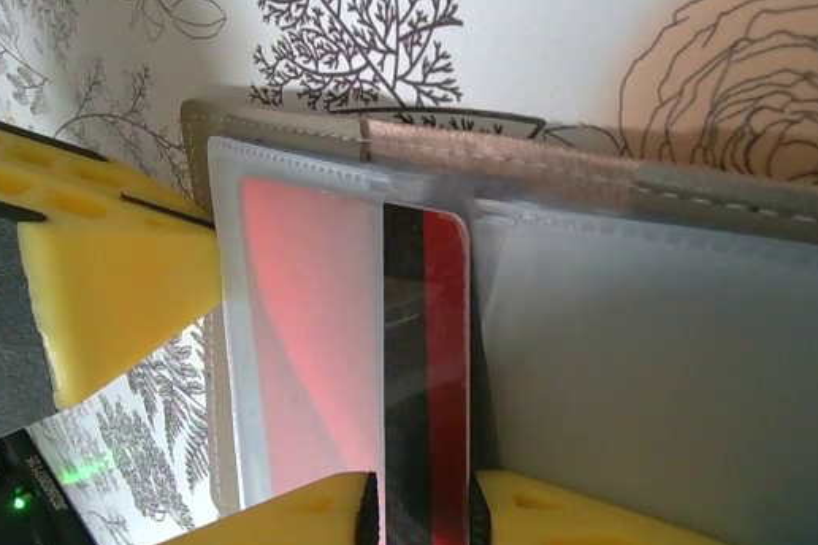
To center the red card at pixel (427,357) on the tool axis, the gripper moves 0.1 cm to the right and 2.2 cm up.
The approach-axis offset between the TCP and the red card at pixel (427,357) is 0.6 cm.
